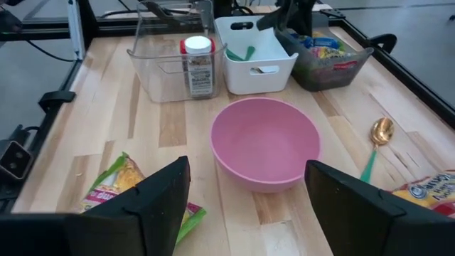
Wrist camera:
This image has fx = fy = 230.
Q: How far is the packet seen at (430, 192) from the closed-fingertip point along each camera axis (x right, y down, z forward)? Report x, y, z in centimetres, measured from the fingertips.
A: 25.3, 6.3, 19.0
